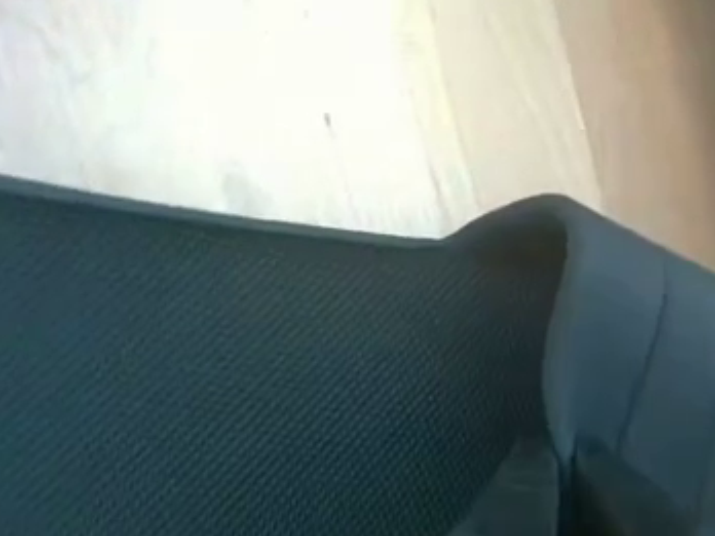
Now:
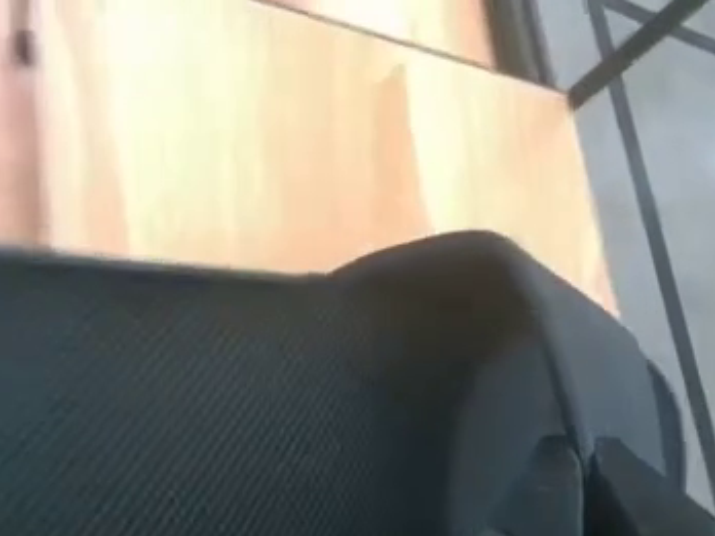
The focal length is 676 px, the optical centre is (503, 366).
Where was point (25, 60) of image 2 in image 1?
out of view
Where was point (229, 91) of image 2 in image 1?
out of view
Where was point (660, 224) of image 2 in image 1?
out of view
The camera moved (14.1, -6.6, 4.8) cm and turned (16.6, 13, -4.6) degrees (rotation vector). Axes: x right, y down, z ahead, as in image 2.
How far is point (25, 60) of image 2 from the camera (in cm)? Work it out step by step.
Same point in image 1: out of view, so can't triangulate
Estimated depth ≈ 20.1 cm
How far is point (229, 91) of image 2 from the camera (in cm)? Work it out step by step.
Same point in image 1: out of view, so can't triangulate
Estimated depth ≈ 19.1 cm
